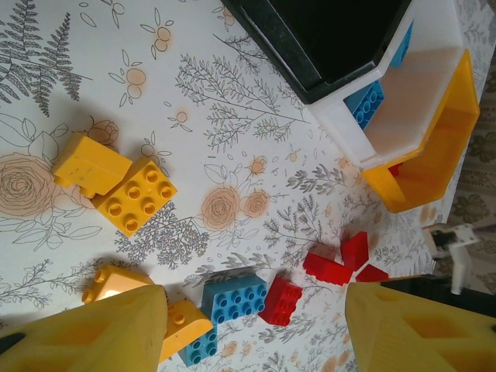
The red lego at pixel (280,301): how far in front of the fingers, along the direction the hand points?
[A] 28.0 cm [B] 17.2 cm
B

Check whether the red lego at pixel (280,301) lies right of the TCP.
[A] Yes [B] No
A

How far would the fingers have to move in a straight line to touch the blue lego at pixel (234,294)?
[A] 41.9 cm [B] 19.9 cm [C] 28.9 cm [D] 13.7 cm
B

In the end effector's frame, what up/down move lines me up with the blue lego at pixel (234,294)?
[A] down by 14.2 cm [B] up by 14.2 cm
A

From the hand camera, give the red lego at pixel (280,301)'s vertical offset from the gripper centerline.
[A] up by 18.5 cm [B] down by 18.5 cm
B

